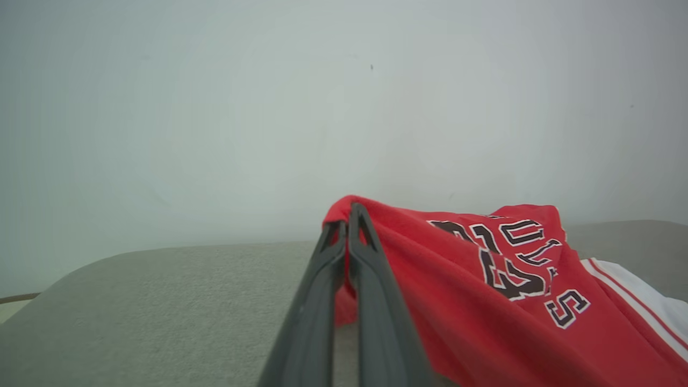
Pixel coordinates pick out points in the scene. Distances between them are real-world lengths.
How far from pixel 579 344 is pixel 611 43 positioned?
1.822ft

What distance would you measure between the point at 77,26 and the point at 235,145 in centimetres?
28.0

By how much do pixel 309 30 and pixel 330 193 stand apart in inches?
10.48

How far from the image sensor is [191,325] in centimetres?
22.7

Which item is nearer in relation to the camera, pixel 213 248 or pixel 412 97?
pixel 213 248

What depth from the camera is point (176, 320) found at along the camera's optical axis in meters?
0.233

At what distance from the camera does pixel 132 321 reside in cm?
23.1

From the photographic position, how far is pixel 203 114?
41.9 centimetres

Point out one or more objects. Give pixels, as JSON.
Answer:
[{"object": "red cloth", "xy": [472, 300]}]

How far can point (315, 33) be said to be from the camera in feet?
1.305

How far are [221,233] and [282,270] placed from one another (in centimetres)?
25.1

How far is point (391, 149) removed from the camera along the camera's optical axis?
0.474 m

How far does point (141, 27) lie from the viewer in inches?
14.46

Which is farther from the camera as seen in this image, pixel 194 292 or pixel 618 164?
pixel 618 164

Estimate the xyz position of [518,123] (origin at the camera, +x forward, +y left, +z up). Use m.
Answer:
(0.480, -0.328, 0.154)

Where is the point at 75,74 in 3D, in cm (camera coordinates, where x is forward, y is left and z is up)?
(37.5, 41.1, 20.1)

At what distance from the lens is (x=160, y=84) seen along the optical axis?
39.7 cm

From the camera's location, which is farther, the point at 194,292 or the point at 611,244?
the point at 611,244
